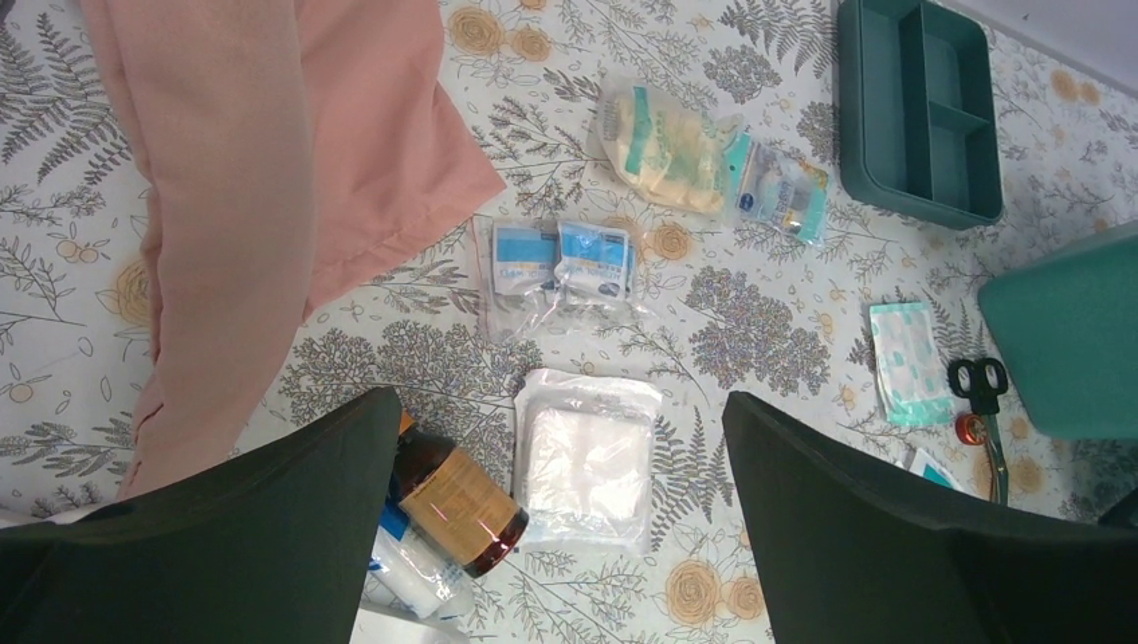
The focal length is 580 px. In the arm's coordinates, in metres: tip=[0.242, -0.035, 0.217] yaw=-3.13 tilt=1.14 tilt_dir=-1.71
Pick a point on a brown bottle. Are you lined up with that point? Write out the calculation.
Brown bottle: pixel (452, 499)
Spot straight below the gripper: (462, 440)
Gap right in the picture ≈ -0.008 m
Gap up in the picture ≈ -0.032 m
Picture right, in the arm's axes = (cos(yaw), sin(yaw)) = (cos(-3.13), sin(-3.13)) = (-1.000, -0.012)
Picture up, in the arm's axes = (-sin(yaw), cos(yaw)) = (0.012, -1.000)
Move = gap right × picture right + gap up × picture up = -0.008 × (-1.000, -0.012) + (-0.032) × (0.012, -1.000) = (0.008, 0.032) m
New position = tip + move = (0.242, -0.035) + (0.008, 0.032) = (0.250, -0.003) m
Distance to move = √(0.008² + 0.032²) = 0.033 m
Lined up (within 0.02 m)? 0.033 ≥ 0.02, so no
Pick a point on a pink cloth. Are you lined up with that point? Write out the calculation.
Pink cloth: pixel (318, 54)
Spot straight below the gripper: (462, 440)
Gap right in the picture ≈ -0.094 m
Gap up in the picture ≈ 0.201 m
Picture right, in the arm's axes = (cos(yaw), sin(yaw)) = (cos(-3.13), sin(-3.13)) = (-1.000, -0.012)
Picture up, in the arm's axes = (-sin(yaw), cos(yaw)) = (0.012, -1.000)
Move = gap right × picture right + gap up × picture up = -0.094 × (-1.000, -0.012) + 0.201 × (0.012, -1.000) = (0.096, -0.200) m
New position = tip + move = (0.242, -0.035) + (0.096, -0.200) = (0.338, -0.235) m
Distance to move = √(0.096² + (-0.200)²) = 0.222 m
Lined up (within 0.02 m)? 0.222 ≥ 0.02, so no
